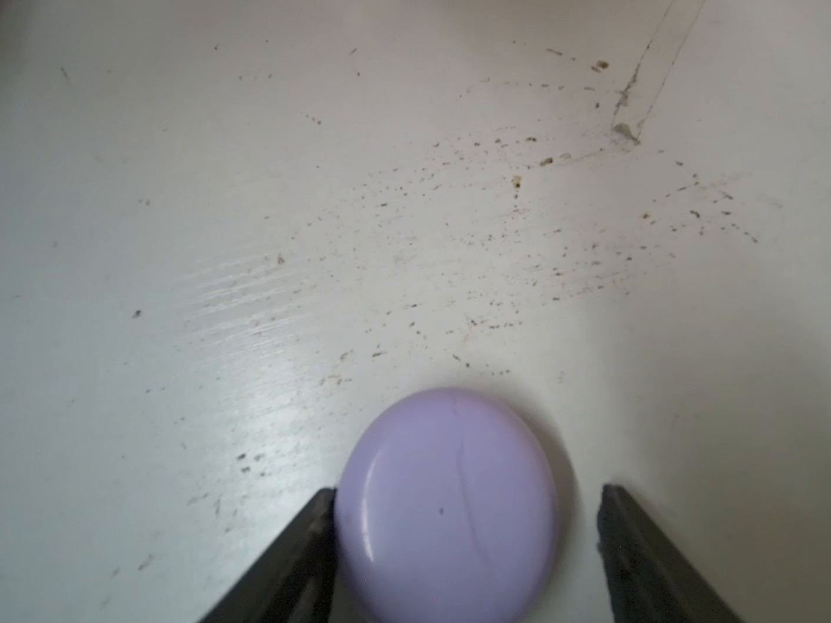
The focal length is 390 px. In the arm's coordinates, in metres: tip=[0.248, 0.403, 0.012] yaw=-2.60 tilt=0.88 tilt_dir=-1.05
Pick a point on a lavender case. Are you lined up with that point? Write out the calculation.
Lavender case: pixel (448, 530)
Spot straight below the gripper: (465, 511)
Offset right in the picture ≈ -0.005 m
Offset up in the picture ≈ -0.002 m
Picture right, in the arm's axes = (cos(yaw), sin(yaw)) = (cos(-2.60), sin(-2.60)) = (-0.857, -0.516)
Picture up, in the arm's axes = (-sin(yaw), cos(yaw)) = (0.516, -0.857)
Move = offset right × picture right + offset up × picture up = -0.005 × (-0.857, -0.516) + (-0.002) × (0.516, -0.857) = (0.003, 0.004) m
New position = tip + move = (0.248, 0.403) + (0.003, 0.004) = (0.251, 0.407) m
Length of the move = √(0.003² + 0.004²) = 0.005 m
Lined up (within 0.02 m)? 0.005 < 0.02, so yes
